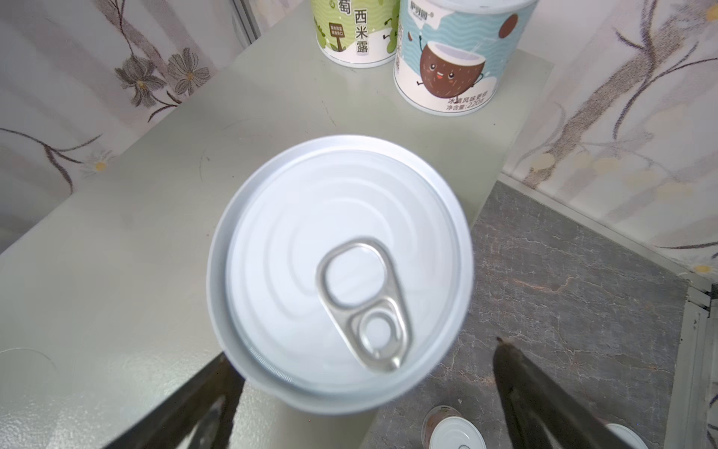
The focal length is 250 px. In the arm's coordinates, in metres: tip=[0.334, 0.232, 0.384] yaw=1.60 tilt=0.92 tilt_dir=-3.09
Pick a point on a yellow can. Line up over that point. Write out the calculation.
Yellow can: pixel (338, 268)
Where the gripper would land: (366, 360)
Offset right in the image ≈ -0.008 m
Offset up in the image ≈ 0.025 m
Image right, in the arm's axes = (cos(yaw), sin(yaw)) = (cos(1.60), sin(1.60)) = (-0.029, 1.000)
Image up, in the arm's axes = (-sin(yaw), cos(yaw)) = (-1.000, -0.029)
Move = offset right * image right + offset up * image up = -0.008 * (-0.029, 1.000) + 0.025 * (-1.000, -0.029) = (-0.025, -0.009) m
Target = tip + move = (0.334, 0.232) + (-0.025, -0.009) = (0.309, 0.223) m
Length of the move = sqrt((-0.025)^2 + (-0.009)^2) = 0.027 m
Lined up before moving (within 0.02 m)? 0.027 >= 0.02, so no
